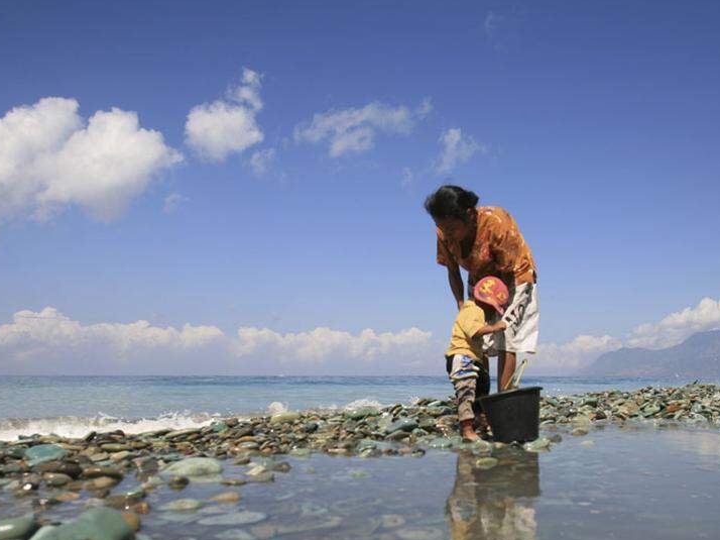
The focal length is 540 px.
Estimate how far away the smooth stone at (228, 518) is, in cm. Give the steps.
Opposite edges: (197, 522), (266, 515)
Physical size ≈ 36.5 cm
Size in the image = √((266 - 197)² + (522 - 515)²) = 69 px
Distance = focal length × physical size / size in the image = 540 × 36.5 / 69 = 285.7 cm
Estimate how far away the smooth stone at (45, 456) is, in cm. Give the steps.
Opposite edges: (24, 460), (66, 450)
Physical size ≈ 35.8 cm
Size in the image = √((66 - 24)² + (460 - 450)²) = 43 px
Distance = focal length × physical size / size in the image = 540 × 35.8 / 43 = 449.6 cm
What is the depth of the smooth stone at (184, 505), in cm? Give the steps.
Opposite edges: (161, 507), (202, 503)
Physical size ≈ 23.4 cm
Size in the image = √((202 - 161)² + (507 - 503)²) = 41 px
Distance = focal length × physical size / size in the image = 540 × 23.4 / 41 = 308.2 cm
